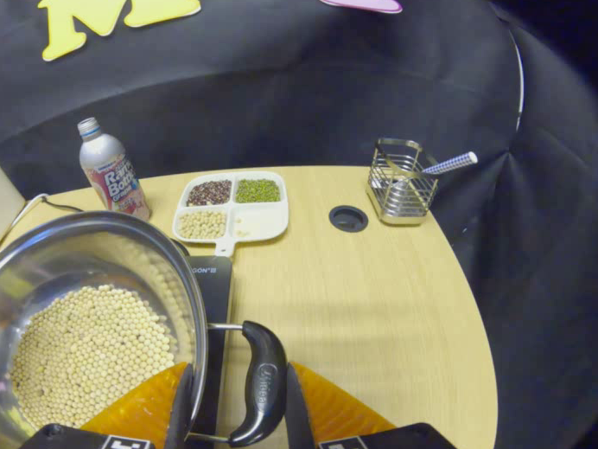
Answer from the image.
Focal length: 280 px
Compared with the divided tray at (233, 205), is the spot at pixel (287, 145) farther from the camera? yes
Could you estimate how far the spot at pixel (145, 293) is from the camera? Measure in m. around 0.202 m
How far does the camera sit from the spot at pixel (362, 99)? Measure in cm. around 50.3 cm
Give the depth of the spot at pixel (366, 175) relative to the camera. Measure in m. around 0.473 m
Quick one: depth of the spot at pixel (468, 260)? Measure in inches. around 31.1 in
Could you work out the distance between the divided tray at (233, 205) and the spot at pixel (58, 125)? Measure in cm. around 49.2 cm
